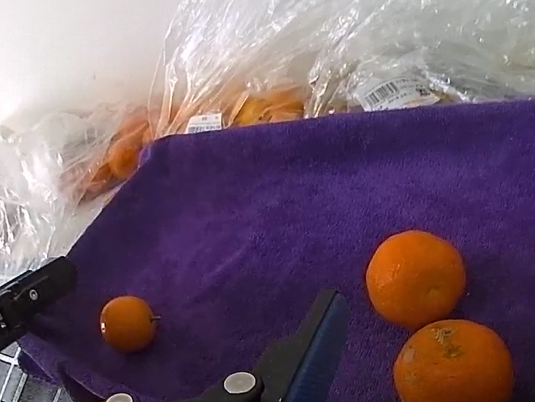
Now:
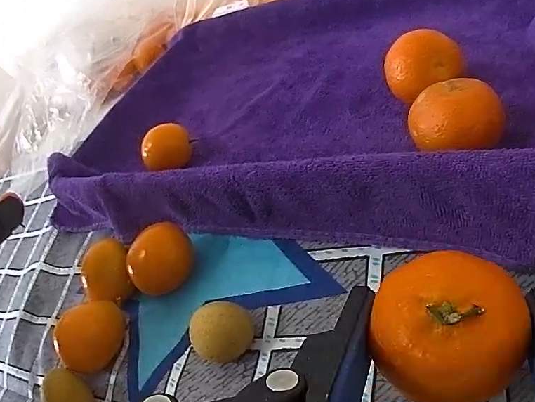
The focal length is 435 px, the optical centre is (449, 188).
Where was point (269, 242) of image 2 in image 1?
out of view
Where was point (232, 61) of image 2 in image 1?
[203, 195]
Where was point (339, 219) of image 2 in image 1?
out of view
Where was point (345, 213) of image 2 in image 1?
out of view
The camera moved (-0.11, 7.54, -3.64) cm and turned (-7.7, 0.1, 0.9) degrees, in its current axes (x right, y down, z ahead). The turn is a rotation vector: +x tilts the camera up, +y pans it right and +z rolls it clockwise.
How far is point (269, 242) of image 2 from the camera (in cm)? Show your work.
Match in image 1: out of view, so can't triangulate
Estimated depth ≈ 18.2 cm
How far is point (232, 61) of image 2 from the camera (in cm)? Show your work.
Match in image 1: (203, 195)
Lens distortion: too large to triangulate
Estimated depth ≈ 31.9 cm
